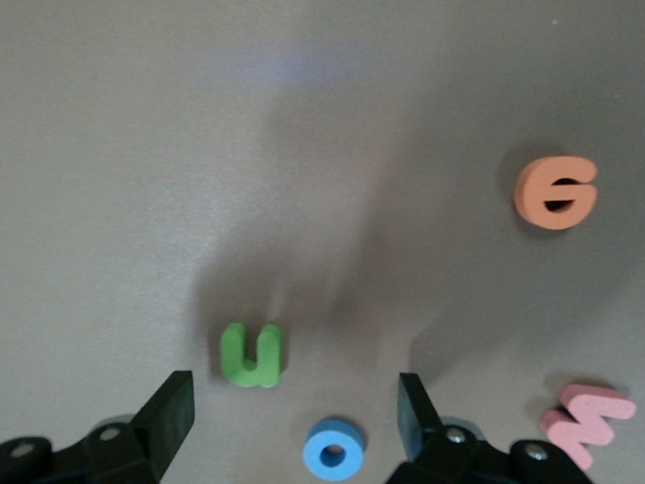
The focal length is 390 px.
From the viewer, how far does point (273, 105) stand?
0.462ft

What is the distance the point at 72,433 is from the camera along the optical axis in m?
0.176

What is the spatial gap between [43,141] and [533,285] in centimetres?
19.7

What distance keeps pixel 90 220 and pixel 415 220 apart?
0.128 meters

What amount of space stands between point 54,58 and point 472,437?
7.41 inches

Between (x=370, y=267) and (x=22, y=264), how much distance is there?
0.143 m

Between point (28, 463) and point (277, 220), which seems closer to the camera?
point (28, 463)

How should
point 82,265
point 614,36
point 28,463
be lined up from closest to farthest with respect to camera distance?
point 28,463 < point 614,36 < point 82,265

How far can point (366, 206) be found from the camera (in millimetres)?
147

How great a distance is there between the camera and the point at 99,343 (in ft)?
0.542

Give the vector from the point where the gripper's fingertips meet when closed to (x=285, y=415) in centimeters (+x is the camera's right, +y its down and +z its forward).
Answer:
(-0.6, 1.4, 0.3)

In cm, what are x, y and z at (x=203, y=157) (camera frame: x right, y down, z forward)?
(-4.6, -3.2, 14.6)

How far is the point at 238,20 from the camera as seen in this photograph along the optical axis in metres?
0.136

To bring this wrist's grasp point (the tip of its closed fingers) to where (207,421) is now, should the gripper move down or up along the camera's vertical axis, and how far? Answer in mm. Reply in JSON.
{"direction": "down", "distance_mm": 19}

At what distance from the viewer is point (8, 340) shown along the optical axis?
0.550 ft

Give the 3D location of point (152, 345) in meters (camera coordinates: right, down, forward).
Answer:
(-0.073, 0.043, 0.164)

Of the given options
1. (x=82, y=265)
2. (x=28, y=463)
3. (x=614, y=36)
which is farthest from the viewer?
(x=82, y=265)

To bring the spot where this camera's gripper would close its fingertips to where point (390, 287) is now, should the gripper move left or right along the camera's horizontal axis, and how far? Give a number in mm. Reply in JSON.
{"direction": "right", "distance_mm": 36}

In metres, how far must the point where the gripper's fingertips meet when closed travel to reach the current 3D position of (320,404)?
0.013

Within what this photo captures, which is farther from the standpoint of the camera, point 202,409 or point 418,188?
point 202,409

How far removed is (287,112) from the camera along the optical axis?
5.56 inches

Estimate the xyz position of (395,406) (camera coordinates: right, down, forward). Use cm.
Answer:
(3.0, 6.9, 16.3)

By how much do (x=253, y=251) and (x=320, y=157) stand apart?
45 mm

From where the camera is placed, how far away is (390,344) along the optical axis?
0.158 m

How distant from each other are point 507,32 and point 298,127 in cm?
7.8

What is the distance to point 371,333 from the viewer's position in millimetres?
157
